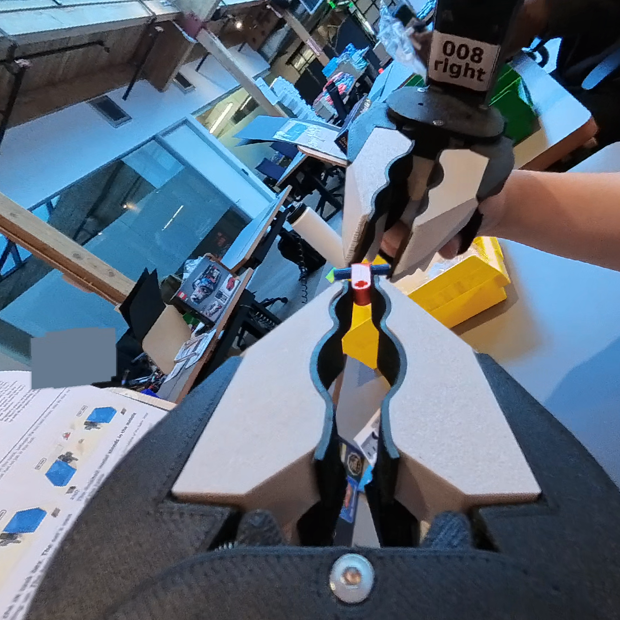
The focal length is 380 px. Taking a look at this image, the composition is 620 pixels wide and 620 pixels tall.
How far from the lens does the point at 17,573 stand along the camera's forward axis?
1.297 feet

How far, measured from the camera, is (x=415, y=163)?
0.738ft

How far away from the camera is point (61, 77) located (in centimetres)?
545.2

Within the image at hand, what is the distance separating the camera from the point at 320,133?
136.9cm

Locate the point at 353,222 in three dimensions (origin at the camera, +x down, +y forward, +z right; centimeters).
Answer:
(-3.9, 16.6, 2.1)

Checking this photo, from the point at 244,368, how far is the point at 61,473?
48.2 cm

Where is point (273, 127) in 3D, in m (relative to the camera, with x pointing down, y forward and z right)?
(-0.649, 1.375, -0.110)

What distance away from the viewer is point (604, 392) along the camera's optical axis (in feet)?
1.07

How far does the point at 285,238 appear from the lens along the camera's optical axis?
366.5 centimetres

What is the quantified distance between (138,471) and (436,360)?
0.219ft

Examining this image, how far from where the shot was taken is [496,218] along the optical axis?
274mm

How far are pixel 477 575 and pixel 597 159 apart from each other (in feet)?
2.35

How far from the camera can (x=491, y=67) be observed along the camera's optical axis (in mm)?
208

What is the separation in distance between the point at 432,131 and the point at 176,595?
22.8 centimetres

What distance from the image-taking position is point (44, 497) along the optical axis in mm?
445

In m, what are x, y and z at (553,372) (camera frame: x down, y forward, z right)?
(0.069, 0.383, 0.276)

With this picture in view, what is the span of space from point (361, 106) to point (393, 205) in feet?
3.86
